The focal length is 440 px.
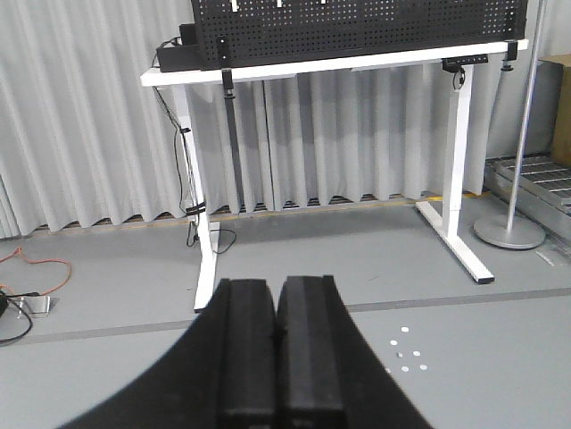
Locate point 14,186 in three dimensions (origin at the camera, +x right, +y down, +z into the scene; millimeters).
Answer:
(-1242, -41, 2094)

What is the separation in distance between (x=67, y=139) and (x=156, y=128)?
42.3 centimetres

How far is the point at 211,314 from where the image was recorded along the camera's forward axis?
0.090m

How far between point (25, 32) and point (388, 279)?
5.858ft

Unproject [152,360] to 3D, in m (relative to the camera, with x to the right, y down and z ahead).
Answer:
(-0.384, 0.513, 1.365)

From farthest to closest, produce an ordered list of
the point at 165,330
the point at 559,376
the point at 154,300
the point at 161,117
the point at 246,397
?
1. the point at 161,117
2. the point at 154,300
3. the point at 165,330
4. the point at 559,376
5. the point at 246,397

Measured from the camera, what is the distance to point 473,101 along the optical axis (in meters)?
2.058

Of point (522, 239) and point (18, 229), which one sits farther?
point (18, 229)

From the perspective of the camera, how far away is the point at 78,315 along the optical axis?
1608 mm

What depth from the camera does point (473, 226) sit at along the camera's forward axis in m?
1.921

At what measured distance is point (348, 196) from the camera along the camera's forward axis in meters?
2.252

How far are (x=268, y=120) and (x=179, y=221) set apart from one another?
69.2 centimetres

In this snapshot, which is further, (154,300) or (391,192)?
(391,192)

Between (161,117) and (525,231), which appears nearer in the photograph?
(525,231)

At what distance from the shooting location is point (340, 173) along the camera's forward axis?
87.43 inches

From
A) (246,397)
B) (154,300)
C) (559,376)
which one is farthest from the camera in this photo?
(154,300)

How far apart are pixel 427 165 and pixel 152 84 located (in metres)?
1.474

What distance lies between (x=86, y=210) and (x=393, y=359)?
162.6 cm

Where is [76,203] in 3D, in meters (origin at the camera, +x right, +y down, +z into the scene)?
(-0.980, 0.041, 2.159)

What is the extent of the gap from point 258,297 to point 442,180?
7.474 ft

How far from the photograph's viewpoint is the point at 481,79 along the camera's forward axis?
2.011 metres

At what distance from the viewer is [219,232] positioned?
2100 millimetres

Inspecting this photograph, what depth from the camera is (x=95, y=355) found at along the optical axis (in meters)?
1.412
